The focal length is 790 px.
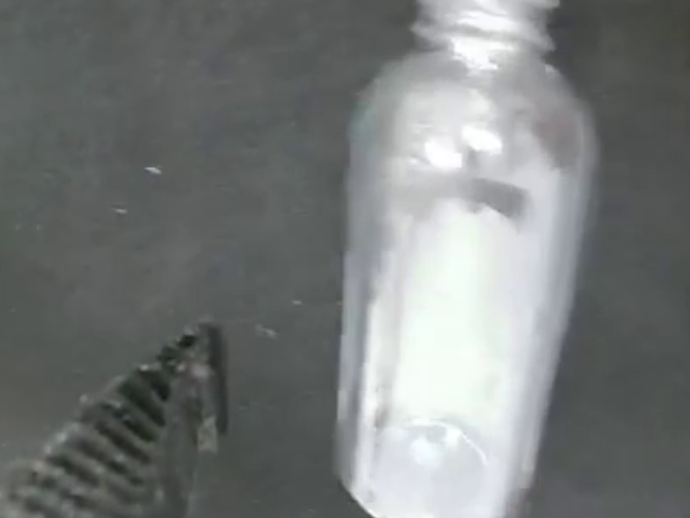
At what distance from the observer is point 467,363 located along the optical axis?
0.193m

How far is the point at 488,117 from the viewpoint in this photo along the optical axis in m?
0.166

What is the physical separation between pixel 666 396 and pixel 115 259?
136 mm

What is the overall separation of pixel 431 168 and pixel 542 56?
31 mm

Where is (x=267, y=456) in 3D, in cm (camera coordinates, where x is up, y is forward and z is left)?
(-5.3, 21.2, 2.1)

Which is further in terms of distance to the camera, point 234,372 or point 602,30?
point 234,372

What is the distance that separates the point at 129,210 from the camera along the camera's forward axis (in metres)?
0.181

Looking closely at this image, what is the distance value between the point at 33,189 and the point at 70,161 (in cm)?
1.2

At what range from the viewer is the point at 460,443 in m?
0.204

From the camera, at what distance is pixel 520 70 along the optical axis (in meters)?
0.163

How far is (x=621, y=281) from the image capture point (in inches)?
7.22

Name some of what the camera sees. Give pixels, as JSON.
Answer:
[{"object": "uncapped clear bottle", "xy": [460, 302]}]

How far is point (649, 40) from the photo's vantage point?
0.524 feet

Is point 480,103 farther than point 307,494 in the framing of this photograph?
No

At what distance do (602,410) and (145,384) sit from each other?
0.424 feet

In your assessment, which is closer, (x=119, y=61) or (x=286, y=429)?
(x=119, y=61)

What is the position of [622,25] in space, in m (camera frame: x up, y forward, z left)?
(0.046, 0.158, -0.054)

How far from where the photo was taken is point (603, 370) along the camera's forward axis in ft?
0.638
